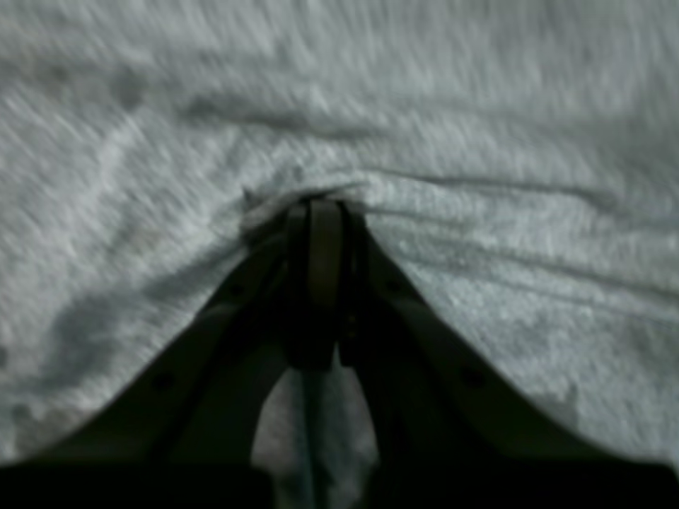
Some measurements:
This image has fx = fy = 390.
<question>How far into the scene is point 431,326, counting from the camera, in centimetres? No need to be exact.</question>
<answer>Somewhere near 8 cm.</answer>
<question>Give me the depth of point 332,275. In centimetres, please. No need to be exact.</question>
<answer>Depth: 10 cm.</answer>
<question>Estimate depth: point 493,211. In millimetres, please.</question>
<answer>That's 118 mm.</answer>
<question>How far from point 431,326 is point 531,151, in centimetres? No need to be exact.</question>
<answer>~7 cm</answer>
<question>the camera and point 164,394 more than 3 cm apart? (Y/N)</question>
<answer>Y</answer>
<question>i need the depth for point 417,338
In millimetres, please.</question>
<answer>74 mm, roughly.</answer>
